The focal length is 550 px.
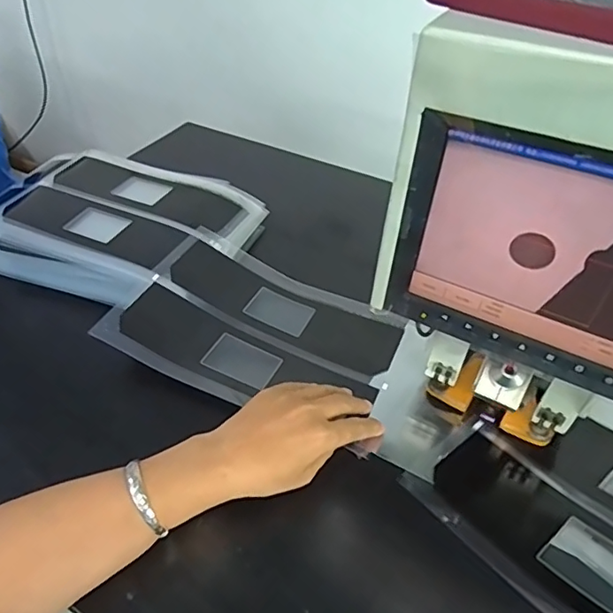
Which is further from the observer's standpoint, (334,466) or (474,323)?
(334,466)

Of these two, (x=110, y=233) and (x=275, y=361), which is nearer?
(x=275, y=361)

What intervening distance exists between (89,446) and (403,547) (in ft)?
0.937

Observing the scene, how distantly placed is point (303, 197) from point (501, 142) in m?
0.786

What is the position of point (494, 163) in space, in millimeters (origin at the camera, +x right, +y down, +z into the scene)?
(105, -82, 326)

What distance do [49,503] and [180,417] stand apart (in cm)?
17.9

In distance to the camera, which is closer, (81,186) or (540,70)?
(540,70)

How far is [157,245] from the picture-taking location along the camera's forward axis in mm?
634

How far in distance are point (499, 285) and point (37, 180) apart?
0.619 m

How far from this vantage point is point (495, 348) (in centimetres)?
39.2

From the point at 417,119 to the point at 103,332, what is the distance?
13.84 inches

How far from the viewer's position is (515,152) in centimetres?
31.5

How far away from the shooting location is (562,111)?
28.9 centimetres

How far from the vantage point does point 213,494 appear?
1.338ft

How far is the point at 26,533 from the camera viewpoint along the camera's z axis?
353mm

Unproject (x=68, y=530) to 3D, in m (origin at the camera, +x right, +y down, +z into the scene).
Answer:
(-0.164, 0.154, 0.363)

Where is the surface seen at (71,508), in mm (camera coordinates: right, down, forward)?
(-165, 141, 370)

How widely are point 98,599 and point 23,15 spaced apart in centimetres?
146.7

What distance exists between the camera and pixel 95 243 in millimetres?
618

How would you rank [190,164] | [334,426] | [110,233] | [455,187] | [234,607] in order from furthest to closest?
[190,164] → [110,233] → [334,426] → [234,607] → [455,187]

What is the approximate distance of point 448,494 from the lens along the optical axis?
569 millimetres

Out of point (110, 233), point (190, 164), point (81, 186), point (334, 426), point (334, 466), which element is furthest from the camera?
point (190, 164)

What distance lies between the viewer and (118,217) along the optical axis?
2.129ft
